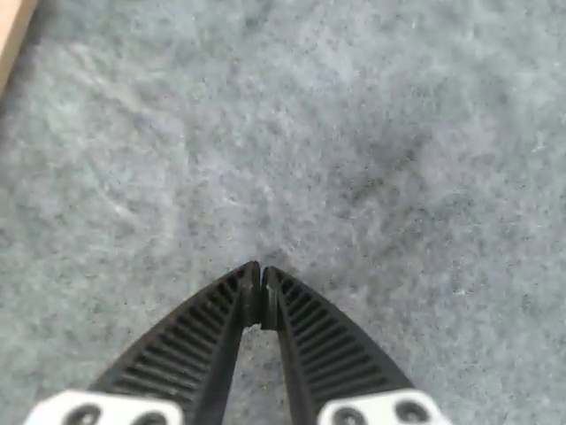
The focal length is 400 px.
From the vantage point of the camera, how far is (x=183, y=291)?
13.3 cm

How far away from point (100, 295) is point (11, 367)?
3.2cm

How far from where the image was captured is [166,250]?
133 millimetres

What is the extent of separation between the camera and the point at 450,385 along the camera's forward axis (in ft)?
0.523

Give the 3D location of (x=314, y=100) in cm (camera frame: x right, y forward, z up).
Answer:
(0.9, 15.0, 4.2)

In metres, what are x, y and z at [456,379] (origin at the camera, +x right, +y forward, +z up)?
(0.066, 0.160, -0.067)

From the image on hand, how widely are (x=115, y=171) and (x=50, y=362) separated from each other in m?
0.062

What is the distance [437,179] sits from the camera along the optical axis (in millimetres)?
163

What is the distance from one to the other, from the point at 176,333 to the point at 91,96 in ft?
0.273

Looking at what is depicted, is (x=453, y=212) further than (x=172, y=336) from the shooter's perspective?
Yes

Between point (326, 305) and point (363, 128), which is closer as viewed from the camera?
point (326, 305)

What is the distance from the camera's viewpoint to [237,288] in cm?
11.7

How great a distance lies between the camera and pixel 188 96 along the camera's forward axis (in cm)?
13.7

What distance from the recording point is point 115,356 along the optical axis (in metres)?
0.126

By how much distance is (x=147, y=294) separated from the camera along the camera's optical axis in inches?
5.12

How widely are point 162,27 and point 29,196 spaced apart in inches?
2.75

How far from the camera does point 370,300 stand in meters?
0.152

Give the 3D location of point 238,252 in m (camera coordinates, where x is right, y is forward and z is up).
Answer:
(-0.019, 0.139, -0.014)

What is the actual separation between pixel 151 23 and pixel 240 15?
3.1 cm

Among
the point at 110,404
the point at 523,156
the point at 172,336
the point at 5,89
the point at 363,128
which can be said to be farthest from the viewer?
the point at 523,156

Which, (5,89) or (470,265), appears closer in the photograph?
(5,89)

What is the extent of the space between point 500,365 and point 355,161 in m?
0.105

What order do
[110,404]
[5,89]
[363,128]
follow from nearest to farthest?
[110,404], [5,89], [363,128]
